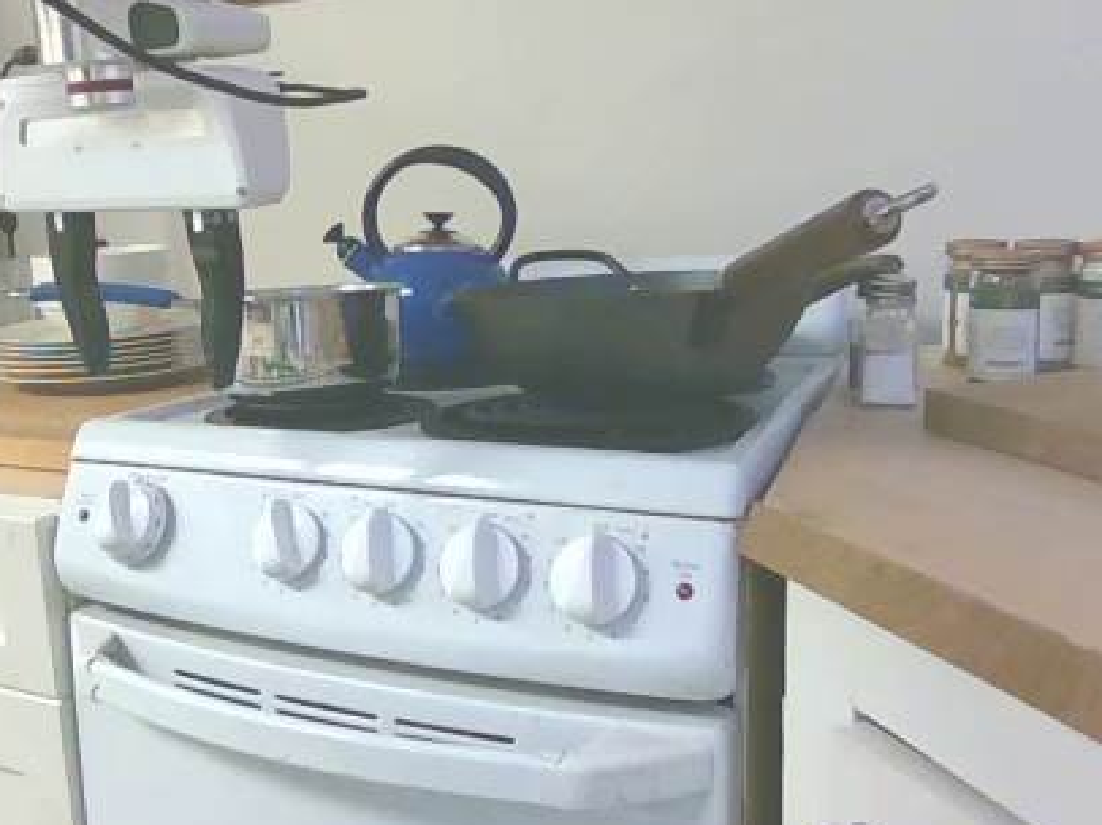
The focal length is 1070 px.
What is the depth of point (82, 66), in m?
0.575
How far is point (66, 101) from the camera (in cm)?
60.2
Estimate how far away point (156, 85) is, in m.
0.557
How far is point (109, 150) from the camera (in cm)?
59.1
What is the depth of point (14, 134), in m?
0.628
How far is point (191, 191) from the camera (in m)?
0.567
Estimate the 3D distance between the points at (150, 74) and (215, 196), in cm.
7.0
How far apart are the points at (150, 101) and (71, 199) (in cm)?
8.4
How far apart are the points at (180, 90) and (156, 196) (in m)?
0.060
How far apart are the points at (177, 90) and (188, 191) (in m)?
0.052
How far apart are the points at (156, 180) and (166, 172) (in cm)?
0.9
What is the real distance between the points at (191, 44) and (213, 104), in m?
0.031
